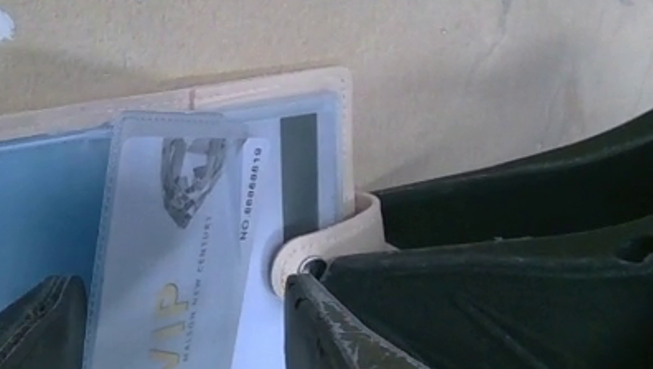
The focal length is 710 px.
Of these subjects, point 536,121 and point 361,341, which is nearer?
point 361,341

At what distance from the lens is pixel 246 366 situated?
212mm

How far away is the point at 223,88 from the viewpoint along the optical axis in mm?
190

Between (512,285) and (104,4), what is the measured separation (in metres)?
0.118

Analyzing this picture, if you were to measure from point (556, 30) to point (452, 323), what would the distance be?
159 mm

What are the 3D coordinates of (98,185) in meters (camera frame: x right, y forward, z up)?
(-0.056, 0.168, 0.000)

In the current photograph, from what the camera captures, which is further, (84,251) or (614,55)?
(614,55)

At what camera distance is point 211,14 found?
185 millimetres

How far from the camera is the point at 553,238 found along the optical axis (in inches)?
6.96

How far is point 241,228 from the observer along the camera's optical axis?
0.616ft

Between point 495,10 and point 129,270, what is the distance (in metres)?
0.174

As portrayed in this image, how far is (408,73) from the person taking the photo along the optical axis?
242 mm

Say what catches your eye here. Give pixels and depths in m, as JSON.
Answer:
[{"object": "light blue VIP card", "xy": [170, 313], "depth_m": 0.172}]

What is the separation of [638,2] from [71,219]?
28.0 cm

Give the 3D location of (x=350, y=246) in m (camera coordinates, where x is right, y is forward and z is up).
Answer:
(0.006, 0.215, -0.018)

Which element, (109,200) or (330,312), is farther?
(109,200)

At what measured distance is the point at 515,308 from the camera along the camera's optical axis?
0.586 feet

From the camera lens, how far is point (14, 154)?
154mm
